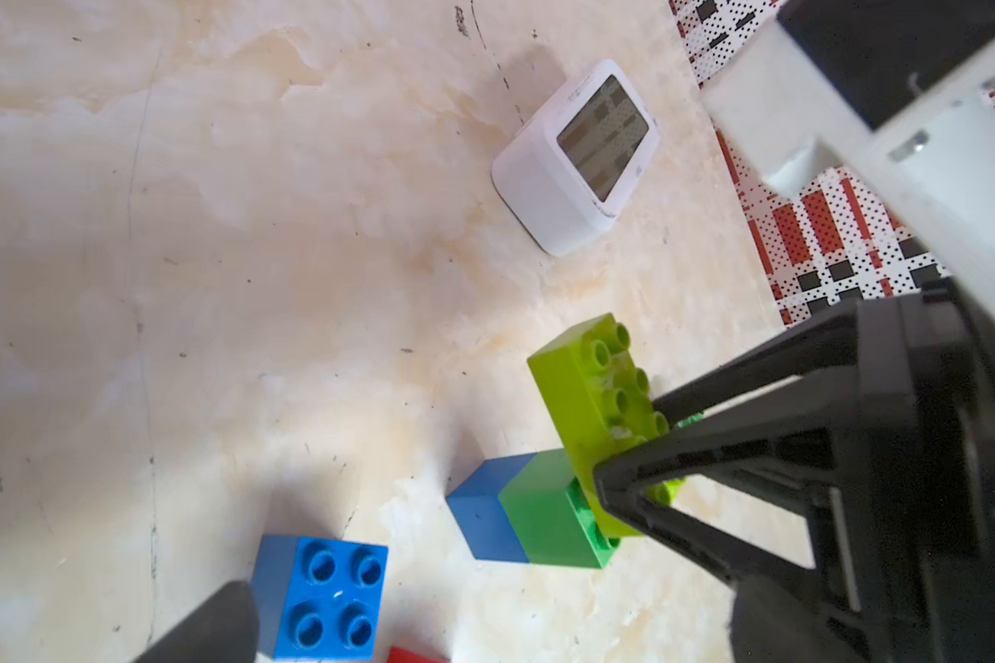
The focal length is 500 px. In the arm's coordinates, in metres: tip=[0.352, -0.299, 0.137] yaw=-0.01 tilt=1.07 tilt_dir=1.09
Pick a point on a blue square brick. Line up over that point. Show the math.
Blue square brick: pixel (324, 595)
Spot straight below the gripper: (317, 595)
Gap right in the image ≈ 0.002 m
Gap up in the image ≈ 0.000 m
Image right, in the arm's axes = (cos(yaw), sin(yaw)) = (cos(-0.01), sin(-0.01)) = (1.000, -0.010)
Image up, in the arm's axes = (-sin(yaw), cos(yaw)) = (0.010, 1.000)
Move = gap right · image right + gap up · image up = 0.002 · (1.000, -0.010) + 0.000 · (0.010, 1.000) = (0.002, 0.000) m
New position = tip + move = (0.352, -0.299) + (0.002, 0.000) = (0.354, -0.299) m
Length of the move = √(0.002² + 0.000²) = 0.002 m
Lined up to begin with (within 0.02 m)? 0.002 < 0.02, so yes
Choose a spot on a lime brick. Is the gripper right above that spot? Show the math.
Lime brick: pixel (583, 392)
Spot straight below the gripper: (317, 595)
Gap right in the image ≈ 0.050 m
Gap up in the image ≈ 0.055 m
Image right, in the arm's axes = (cos(yaw), sin(yaw)) = (cos(-0.01), sin(-0.01)) = (1.000, -0.010)
Image up, in the arm's axes = (-sin(yaw), cos(yaw)) = (0.010, 1.000)
Move = gap right · image right + gap up · image up = 0.050 · (1.000, -0.010) + 0.055 · (0.010, 1.000) = (0.051, 0.054) m
New position = tip + move = (0.352, -0.299) + (0.051, 0.054) = (0.403, -0.245) m
Length of the move = √(0.051² + 0.054²) = 0.074 m
Lined up (within 0.02 m)? 0.074 ≥ 0.02, so no
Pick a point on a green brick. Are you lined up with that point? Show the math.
Green brick: pixel (549, 520)
Spot straight below the gripper: (317, 595)
Gap right in the image ≈ 0.078 m
Gap up in the image ≈ 0.023 m
Image right, in the arm's axes = (cos(yaw), sin(yaw)) = (cos(-0.01), sin(-0.01)) = (1.000, -0.010)
Image up, in the arm's axes = (-sin(yaw), cos(yaw)) = (0.010, 1.000)
Move = gap right · image right + gap up · image up = 0.078 · (1.000, -0.010) + 0.023 · (0.010, 1.000) = (0.078, 0.022) m
New position = tip + move = (0.352, -0.299) + (0.078, 0.022) = (0.430, -0.277) m
Length of the move = √(0.078² + 0.022²) = 0.081 m
Lined up (within 0.02 m)? 0.081 ≥ 0.02, so no
